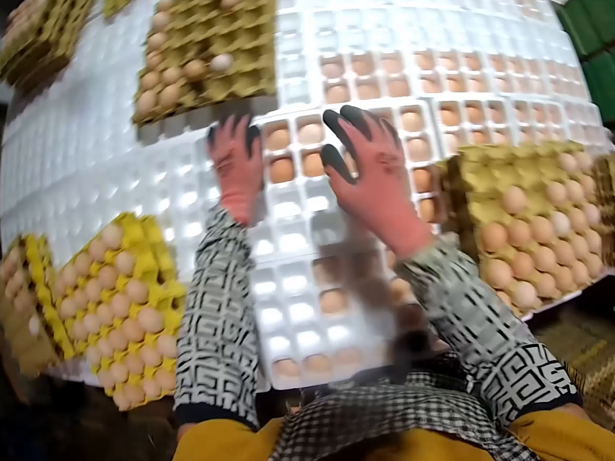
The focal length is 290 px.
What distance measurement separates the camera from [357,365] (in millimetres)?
479

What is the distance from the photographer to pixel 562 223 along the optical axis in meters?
0.329

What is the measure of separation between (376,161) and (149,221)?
1.310ft

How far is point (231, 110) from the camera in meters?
0.473

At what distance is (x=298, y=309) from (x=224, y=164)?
0.296 metres

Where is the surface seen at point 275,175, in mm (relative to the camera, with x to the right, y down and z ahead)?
(-58, -95, 502)

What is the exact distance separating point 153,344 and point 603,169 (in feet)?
3.260

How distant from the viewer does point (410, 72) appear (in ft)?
1.535

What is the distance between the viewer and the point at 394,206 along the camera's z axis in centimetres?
27.3

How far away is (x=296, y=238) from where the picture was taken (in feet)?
1.643

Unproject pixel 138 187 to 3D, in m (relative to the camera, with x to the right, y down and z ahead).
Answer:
(-0.343, -0.078, 0.510)

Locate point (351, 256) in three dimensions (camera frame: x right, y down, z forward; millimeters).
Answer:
(73, 45, 491)

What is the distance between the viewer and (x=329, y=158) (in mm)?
306

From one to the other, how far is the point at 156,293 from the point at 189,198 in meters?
0.173

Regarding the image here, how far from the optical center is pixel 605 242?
426mm

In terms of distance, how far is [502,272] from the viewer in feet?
1.096

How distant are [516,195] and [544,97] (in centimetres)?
37.1
